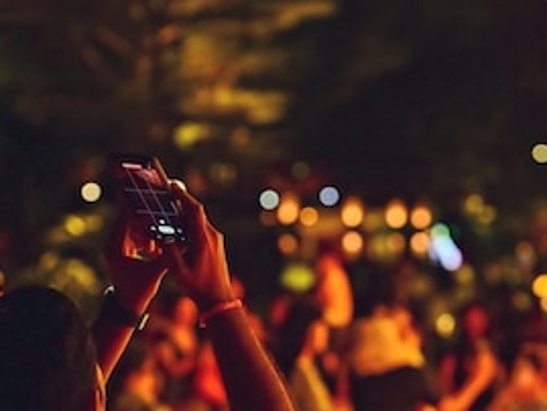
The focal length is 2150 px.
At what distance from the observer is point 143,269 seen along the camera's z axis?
10.8 feet

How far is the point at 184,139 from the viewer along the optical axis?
32506mm

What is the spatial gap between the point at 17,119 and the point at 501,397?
21116 millimetres

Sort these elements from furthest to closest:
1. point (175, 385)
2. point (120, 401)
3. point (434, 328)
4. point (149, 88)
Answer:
point (149, 88)
point (434, 328)
point (175, 385)
point (120, 401)

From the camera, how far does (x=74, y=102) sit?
31.8m

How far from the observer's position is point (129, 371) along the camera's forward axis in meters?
10.9

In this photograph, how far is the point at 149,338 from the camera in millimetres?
13250

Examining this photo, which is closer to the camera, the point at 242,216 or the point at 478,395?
the point at 478,395

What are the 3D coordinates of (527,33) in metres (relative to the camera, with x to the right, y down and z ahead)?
(3.81, -2.58, 32.19)

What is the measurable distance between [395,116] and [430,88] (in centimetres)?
103

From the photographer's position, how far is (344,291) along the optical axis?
1308 centimetres

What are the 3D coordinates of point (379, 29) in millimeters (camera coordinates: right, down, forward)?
(1645, -2735, 33493)

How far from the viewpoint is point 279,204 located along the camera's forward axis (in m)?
34.2

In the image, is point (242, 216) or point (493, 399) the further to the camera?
point (242, 216)

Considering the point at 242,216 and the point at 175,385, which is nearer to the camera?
the point at 175,385

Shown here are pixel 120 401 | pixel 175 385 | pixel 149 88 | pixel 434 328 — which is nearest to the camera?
pixel 120 401

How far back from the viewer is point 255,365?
2972 millimetres

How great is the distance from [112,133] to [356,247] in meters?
4.90

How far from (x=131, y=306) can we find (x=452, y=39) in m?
29.7

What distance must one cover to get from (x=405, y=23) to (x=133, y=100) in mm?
4697

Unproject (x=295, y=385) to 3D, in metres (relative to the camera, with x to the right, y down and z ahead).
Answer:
(0.12, 0.94, 11.23)

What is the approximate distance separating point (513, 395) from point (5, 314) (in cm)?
1134

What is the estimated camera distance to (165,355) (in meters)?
13.9
